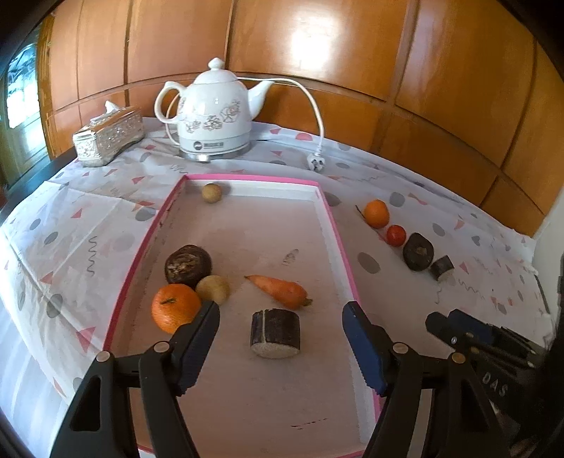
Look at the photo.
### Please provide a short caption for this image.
Robotic gripper above a tray of produce

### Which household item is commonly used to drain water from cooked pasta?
A colander

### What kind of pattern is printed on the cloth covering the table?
Scattered grey and pink shapes

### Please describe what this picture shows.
A black robotic gripper is positioned over a patterned tabletop holding a pink-rimmed tray of fruit and vegetable-like items, with more such items to the right and a white kettle behind.

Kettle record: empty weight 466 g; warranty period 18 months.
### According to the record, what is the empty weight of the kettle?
466 g

### Does point [341, 257] lie beyond 9.8 centimetres of the camera? Reply YES or NO.
YES

### Are the camera and the pink-rimmed tray at pixel [333, 234] separated by more than 29 centimetres? Reply YES or NO.
NO

### What's the depth to point [308, 120]?
about 43.4 centimetres

